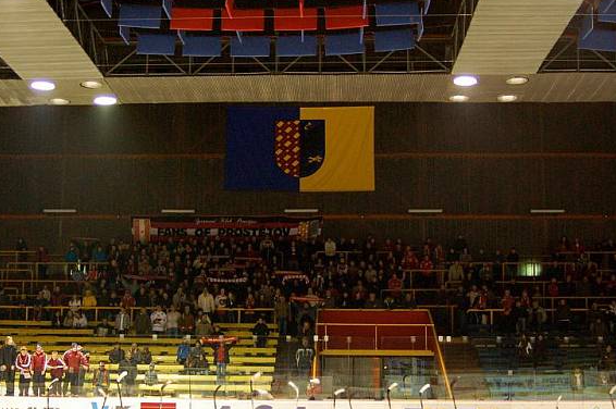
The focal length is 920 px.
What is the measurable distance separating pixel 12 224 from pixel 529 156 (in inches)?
783

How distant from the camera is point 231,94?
27294 millimetres

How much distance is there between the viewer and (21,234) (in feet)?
114

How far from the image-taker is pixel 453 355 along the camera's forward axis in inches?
1073

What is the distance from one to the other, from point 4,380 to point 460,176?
19383 mm

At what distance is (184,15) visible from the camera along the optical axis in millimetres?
20567

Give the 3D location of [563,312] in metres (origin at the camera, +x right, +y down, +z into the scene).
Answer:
(8.14, 3.46, 29.62)

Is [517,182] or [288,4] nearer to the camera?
[288,4]

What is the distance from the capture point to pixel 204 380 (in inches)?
823

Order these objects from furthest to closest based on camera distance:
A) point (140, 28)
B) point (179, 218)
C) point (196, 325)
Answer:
point (179, 218), point (196, 325), point (140, 28)

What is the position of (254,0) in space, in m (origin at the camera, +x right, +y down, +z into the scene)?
(-1.42, -5.37, 24.26)

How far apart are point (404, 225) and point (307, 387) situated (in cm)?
1443

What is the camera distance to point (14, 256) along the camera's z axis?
34577mm

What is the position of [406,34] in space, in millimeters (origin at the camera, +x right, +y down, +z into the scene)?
(2342, -4057, 22084)

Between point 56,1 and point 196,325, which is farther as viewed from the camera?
point 196,325

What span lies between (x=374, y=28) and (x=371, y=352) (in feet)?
30.5

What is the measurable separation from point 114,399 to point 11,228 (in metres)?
16.2

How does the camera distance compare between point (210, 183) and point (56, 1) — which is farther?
point (210, 183)

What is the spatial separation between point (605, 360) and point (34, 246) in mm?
21273

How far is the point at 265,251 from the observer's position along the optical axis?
32.7 metres

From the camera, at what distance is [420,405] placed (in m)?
20.5

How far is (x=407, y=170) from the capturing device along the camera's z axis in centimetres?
3487

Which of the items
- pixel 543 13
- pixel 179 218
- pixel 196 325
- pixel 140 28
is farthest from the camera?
pixel 179 218
